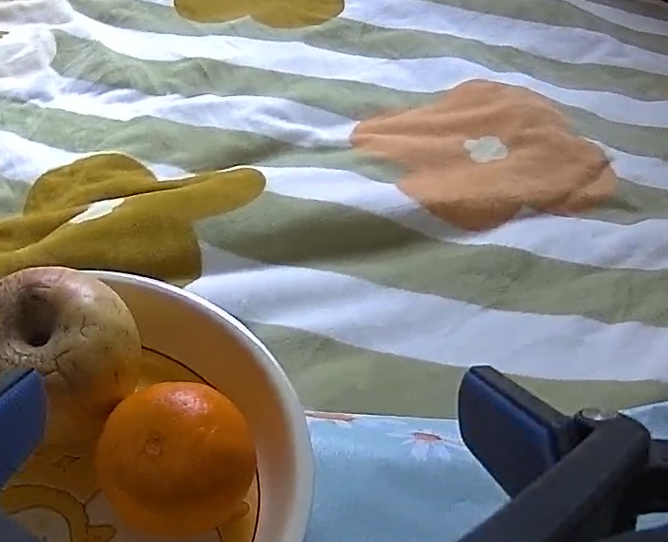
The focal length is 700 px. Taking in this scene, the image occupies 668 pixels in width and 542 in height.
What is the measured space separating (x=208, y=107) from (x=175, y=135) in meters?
0.061

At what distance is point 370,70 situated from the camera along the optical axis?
857mm

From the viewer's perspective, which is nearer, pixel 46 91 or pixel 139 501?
pixel 139 501

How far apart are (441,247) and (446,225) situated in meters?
0.025

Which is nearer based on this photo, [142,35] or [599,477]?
[599,477]

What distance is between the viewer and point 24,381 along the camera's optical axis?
0.118 meters

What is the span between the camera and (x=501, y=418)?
122 millimetres

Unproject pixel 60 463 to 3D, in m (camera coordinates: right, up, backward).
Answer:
(-0.110, -0.081, -0.267)

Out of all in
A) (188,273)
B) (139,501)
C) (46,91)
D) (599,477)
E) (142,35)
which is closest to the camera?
(599,477)

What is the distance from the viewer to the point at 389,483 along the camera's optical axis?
0.282 metres

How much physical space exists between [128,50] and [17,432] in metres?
0.854

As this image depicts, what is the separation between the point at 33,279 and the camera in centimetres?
25.6

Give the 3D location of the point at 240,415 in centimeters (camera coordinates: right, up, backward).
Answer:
(-3.3, -5.3, -25.1)

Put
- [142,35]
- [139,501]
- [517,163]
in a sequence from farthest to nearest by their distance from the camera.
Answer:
[142,35] > [517,163] > [139,501]

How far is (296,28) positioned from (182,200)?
39.6 centimetres

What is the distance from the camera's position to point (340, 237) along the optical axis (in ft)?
2.071

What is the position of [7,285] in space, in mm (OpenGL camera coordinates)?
(-126, -7, -253)

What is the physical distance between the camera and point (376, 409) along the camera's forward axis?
51.9 cm

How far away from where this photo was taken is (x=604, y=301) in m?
0.596

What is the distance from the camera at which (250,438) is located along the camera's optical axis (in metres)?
0.248

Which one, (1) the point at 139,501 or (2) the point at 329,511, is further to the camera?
(2) the point at 329,511

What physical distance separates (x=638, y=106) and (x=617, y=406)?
19.38 inches

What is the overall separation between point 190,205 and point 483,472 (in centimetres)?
42.6
